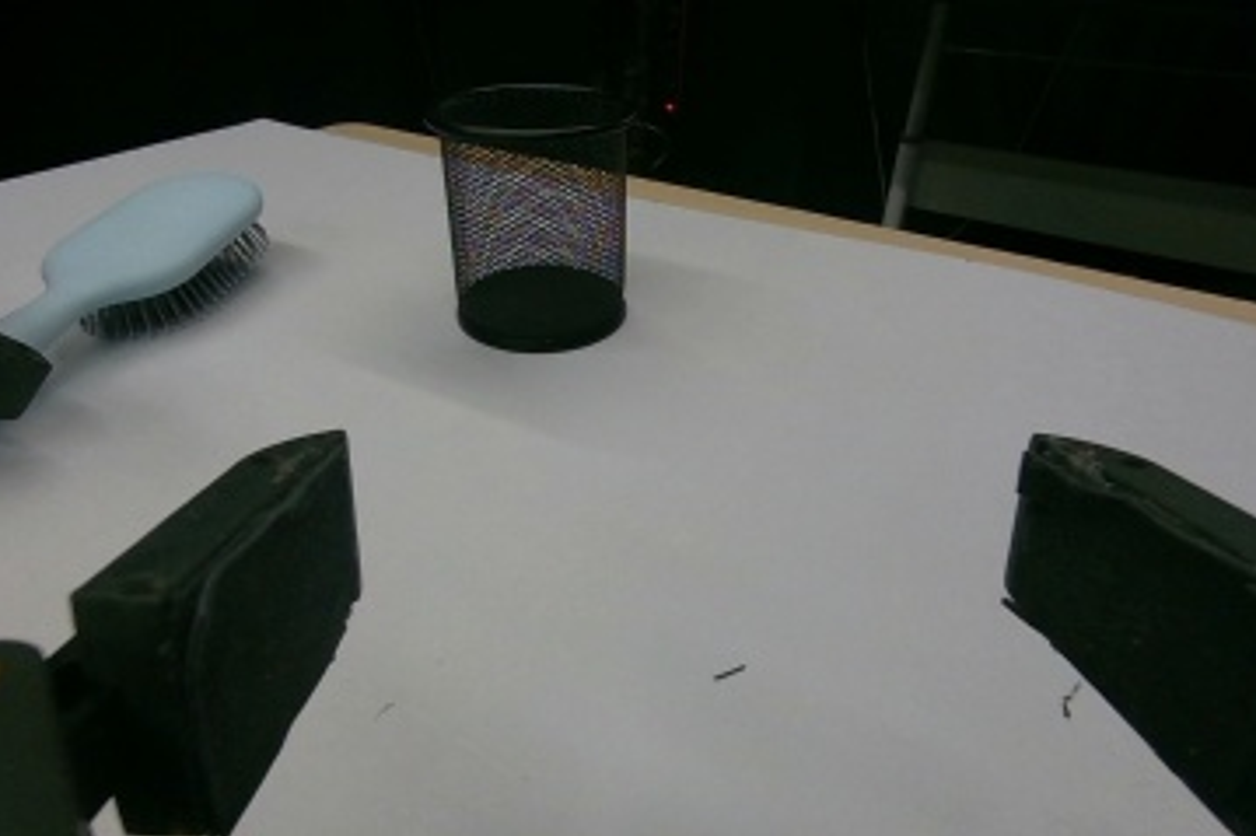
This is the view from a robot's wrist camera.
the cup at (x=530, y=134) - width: 3.0in.
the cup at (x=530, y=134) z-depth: 11.2in.
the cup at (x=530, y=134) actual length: 4.8in.
